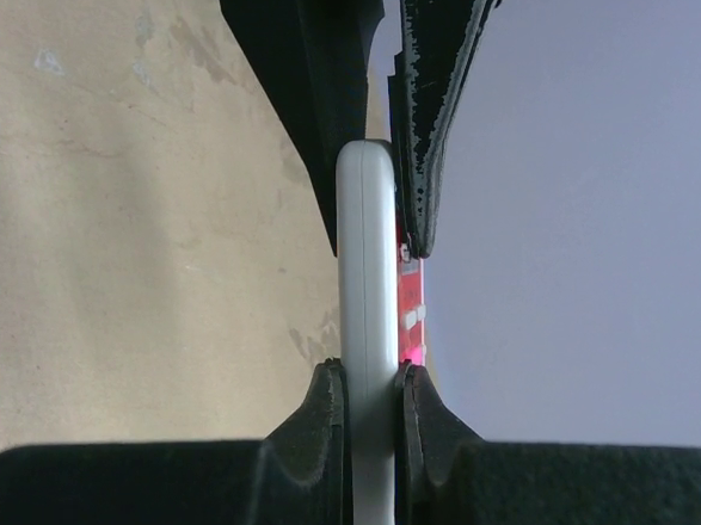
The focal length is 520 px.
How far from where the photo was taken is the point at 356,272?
0.452ft

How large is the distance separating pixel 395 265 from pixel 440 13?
63 mm

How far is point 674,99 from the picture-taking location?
0.637 m

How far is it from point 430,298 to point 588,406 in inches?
10.64

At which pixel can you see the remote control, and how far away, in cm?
(367, 270), 13.7 cm

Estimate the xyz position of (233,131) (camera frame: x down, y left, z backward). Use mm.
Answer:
(-112, 99, -451)

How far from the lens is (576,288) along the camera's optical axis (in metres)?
0.702

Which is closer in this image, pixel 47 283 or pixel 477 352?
pixel 47 283

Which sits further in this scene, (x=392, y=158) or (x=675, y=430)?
(x=675, y=430)

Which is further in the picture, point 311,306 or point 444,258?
point 444,258

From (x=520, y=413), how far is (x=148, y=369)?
0.579 m

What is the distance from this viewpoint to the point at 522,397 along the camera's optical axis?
74.1cm

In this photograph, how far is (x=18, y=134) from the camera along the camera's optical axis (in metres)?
0.285

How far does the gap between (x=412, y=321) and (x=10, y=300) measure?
8.47 inches

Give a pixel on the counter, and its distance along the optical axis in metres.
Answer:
(48, 209), 0.292 metres

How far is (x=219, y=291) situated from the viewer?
396mm

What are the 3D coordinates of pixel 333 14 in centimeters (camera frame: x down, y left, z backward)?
(-6.8, 0.4, -14.4)

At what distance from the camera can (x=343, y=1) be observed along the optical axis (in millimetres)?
148

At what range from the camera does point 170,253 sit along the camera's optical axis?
0.362m
